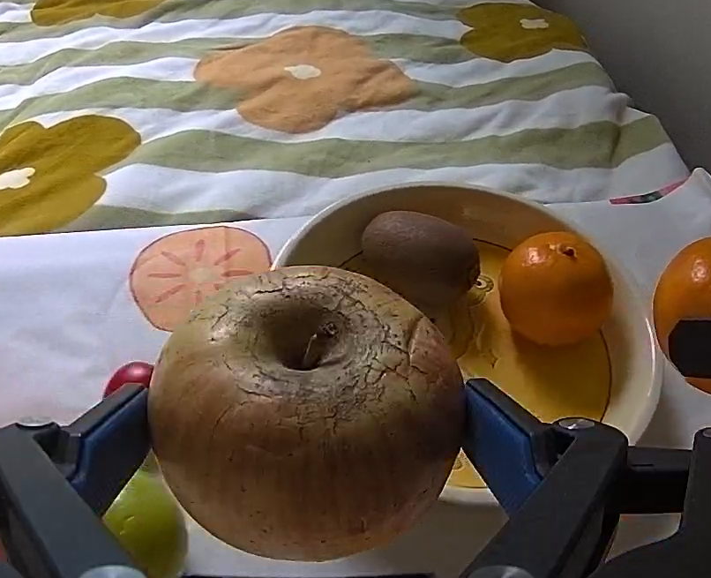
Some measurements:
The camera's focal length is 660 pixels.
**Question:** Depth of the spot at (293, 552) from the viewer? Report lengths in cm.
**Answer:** 12.6 centimetres from the camera.

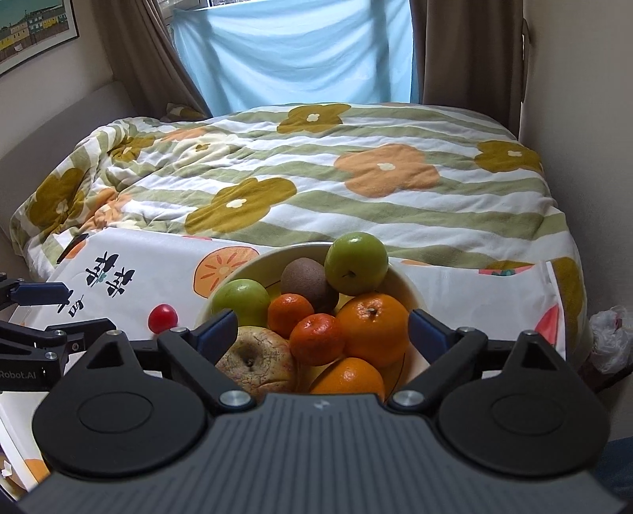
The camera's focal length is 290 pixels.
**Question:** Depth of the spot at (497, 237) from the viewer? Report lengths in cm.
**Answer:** 53.6 centimetres from the camera.

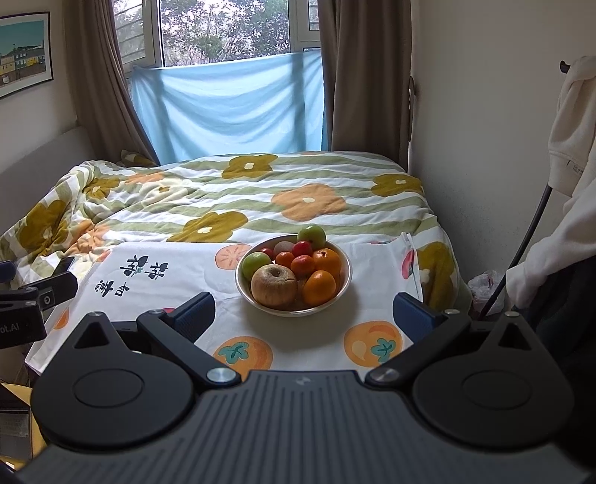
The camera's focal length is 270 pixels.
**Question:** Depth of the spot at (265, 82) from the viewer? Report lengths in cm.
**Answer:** 154.3 centimetres from the camera.

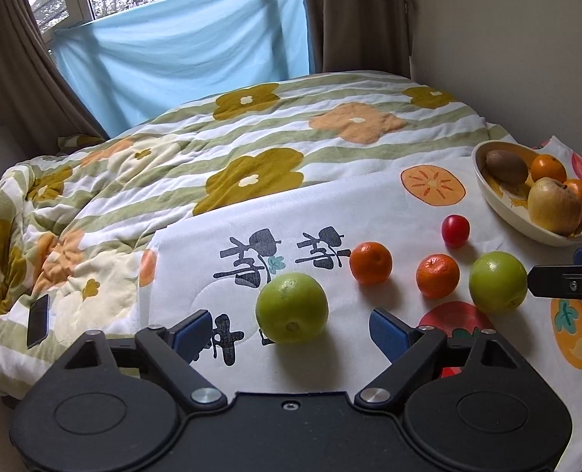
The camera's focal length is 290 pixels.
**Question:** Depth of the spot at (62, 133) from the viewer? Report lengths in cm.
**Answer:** 112.0 centimetres from the camera.

